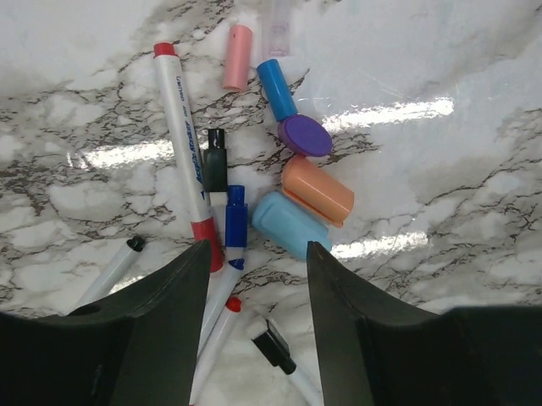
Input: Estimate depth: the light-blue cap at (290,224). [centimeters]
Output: about 17.5 cm
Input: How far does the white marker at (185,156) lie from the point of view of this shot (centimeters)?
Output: about 17.4 cm
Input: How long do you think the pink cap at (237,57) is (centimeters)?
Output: about 3.2 cm
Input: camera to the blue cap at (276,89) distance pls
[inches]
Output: about 6.7 in
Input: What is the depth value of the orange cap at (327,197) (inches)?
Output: about 6.7 in
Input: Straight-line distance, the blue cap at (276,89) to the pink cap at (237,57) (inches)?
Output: about 1.0 in
